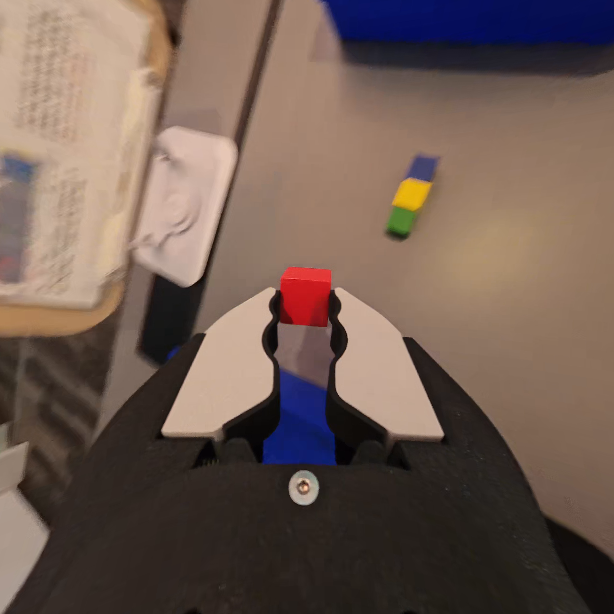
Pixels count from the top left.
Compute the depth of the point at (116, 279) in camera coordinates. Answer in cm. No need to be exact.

The camera is separated from the point at (116, 279) by 28 centimeters.

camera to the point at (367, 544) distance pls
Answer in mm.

The range from the camera to the point at (367, 544) is 43 millimeters.

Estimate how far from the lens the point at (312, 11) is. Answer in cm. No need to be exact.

The camera sees the point at (312, 11) at a depth of 32 centimeters.

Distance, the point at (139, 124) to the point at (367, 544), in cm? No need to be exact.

As the crow flies, the point at (139, 124) to the point at (367, 544) is 34 centimeters.

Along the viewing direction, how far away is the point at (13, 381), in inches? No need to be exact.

The distance between the lens and the point at (13, 381) is 91 inches.

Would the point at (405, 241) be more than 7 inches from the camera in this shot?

yes

